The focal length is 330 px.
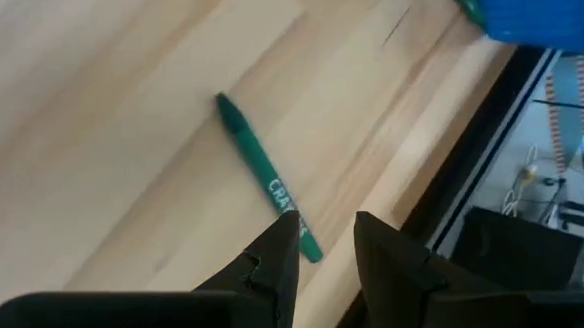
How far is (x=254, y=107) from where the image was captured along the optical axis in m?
0.124

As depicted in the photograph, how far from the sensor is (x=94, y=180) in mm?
100

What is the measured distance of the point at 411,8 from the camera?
16.1cm

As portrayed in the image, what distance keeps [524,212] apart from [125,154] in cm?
287.1

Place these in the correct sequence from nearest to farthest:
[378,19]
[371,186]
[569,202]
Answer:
[378,19] → [371,186] → [569,202]

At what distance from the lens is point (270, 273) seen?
0.212ft

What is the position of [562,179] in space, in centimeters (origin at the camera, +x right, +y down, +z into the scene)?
(224.7, 12.8, 262.1)

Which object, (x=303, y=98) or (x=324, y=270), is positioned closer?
(x=303, y=98)

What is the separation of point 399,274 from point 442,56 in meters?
0.153

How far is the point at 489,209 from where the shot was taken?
1923 mm

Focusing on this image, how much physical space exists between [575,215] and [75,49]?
352.4 centimetres

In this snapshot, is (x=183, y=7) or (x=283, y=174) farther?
(x=283, y=174)

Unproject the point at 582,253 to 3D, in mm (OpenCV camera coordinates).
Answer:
(1405, 432, 1520)

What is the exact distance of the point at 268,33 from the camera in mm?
121

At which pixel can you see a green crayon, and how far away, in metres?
(267, 190), 0.132 metres

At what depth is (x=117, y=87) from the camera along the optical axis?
0.098 m

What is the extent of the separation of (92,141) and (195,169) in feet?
0.107

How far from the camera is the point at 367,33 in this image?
0.148 meters
